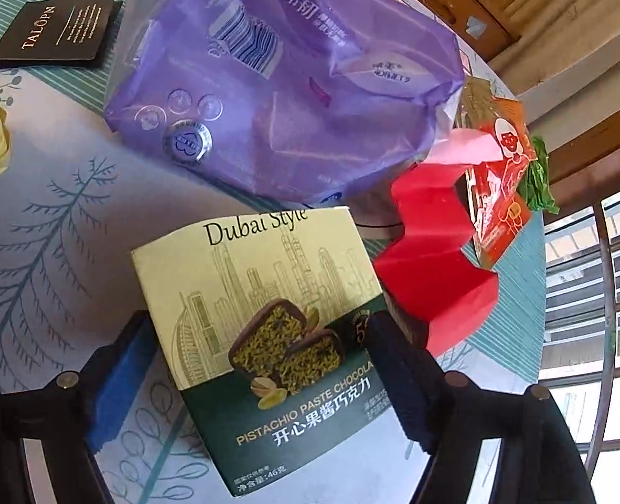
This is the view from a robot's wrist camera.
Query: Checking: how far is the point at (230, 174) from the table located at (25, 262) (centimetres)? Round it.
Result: That's roughly 11 cm.
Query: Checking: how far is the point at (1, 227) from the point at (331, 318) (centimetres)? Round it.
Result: That's roughly 16 cm.
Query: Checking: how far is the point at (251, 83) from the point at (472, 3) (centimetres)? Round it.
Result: That's roughly 73 cm.
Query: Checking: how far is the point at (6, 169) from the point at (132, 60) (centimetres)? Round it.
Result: That's roughly 9 cm.
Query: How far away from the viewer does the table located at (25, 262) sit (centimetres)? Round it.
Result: 11 cm, roughly.
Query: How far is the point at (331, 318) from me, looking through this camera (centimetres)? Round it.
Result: It's roughly 12 cm from the lens.
